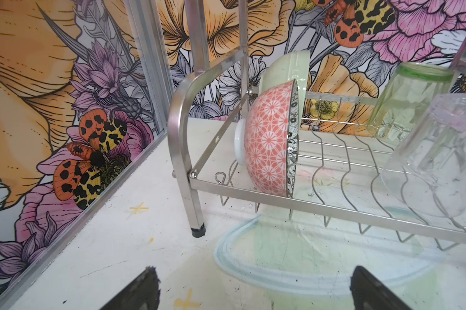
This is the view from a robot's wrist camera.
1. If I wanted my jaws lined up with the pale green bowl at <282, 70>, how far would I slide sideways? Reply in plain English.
I need to move sideways to line up with the pale green bowl at <282, 70>, and the move is 3.8 cm right.
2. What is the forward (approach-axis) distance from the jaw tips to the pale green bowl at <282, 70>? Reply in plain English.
Along the tool axis, the pale green bowl at <282, 70> sits beyond the tool tip by 21.6 cm.
